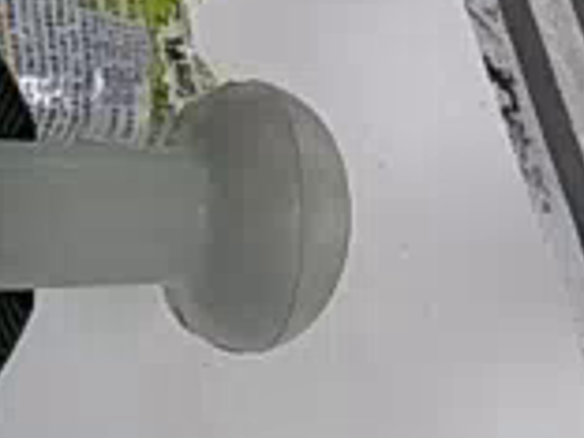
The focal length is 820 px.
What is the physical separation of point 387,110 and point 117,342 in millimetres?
268

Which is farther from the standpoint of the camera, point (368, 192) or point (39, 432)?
point (368, 192)

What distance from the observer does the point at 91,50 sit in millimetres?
280

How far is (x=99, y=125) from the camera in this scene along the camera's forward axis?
0.283 metres

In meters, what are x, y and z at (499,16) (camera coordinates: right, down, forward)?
(0.746, -0.728, 2.918)

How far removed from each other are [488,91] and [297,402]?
362 mm

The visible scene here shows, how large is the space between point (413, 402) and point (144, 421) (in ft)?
0.590

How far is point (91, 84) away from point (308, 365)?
0.575 ft

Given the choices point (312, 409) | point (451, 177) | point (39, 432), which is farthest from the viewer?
point (451, 177)

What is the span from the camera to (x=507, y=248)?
0.578m

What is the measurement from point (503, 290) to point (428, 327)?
0.105m

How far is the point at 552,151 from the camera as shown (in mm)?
2892

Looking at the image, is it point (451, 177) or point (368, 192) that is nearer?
point (368, 192)

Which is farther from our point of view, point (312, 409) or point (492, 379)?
point (492, 379)

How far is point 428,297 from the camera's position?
1.584 feet

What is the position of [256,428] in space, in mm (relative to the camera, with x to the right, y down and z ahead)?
(-15, 90, 349)

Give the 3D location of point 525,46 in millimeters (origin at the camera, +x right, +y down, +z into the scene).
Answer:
(876, -647, 3044)

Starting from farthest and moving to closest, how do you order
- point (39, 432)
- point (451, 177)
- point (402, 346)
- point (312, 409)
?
point (451, 177) → point (402, 346) → point (312, 409) → point (39, 432)

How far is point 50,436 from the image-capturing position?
0.279 m

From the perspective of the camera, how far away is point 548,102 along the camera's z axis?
3.012m

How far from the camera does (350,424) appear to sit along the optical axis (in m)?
0.395

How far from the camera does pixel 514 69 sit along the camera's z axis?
2877 millimetres

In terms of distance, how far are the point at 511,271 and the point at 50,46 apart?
1.288 feet
